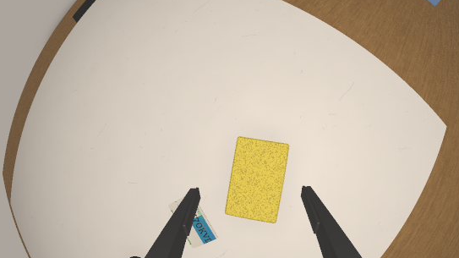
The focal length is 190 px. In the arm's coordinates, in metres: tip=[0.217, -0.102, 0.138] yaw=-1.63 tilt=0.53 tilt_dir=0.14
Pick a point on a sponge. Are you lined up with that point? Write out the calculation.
Sponge: pixel (257, 179)
Where the gripper would land: (259, 180)
Offset right in the picture ≈ -0.003 m
Offset up in the picture ≈ 0.001 m
Picture right, in the arm's axes = (cos(yaw), sin(yaw)) = (cos(-1.63), sin(-1.63)) = (-0.059, -0.998)
Picture up, in the arm's axes = (-sin(yaw), cos(yaw)) = (0.998, -0.059)
Move = offset right * picture right + offset up * picture up = -0.003 * (-0.059, -0.998) + 0.001 * (0.998, -0.059) = (0.001, 0.003) m
Target = tip + move = (0.217, -0.102) + (0.001, 0.003) = (0.218, -0.099) m
Distance to move = sqrt(0.001^2 + 0.003^2) = 0.003 m
Lined up (within 0.02 m)? 0.003 < 0.02, so yes
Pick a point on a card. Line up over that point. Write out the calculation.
Card: pixel (199, 228)
Where the gripper would land: (259, 180)
Offset right in the picture ≈ -0.101 m
Offset up in the picture ≈ -0.086 m
Picture right, in the arm's axes = (cos(yaw), sin(yaw)) = (cos(-1.63), sin(-1.63)) = (-0.059, -0.998)
Picture up, in the arm's axes = (-sin(yaw), cos(yaw)) = (0.998, -0.059)
Move = offset right * picture right + offset up * picture up = -0.101 * (-0.059, -0.998) + (-0.086) * (0.998, -0.059) = (-0.080, 0.106) m
Target = tip + move = (0.217, -0.102) + (-0.080, 0.106) = (0.137, 0.004) m
Distance to move = sqrt((-0.080)^2 + 0.106^2) = 0.133 m
Already lined up (within 0.02 m)? 0.133 >= 0.02, so no
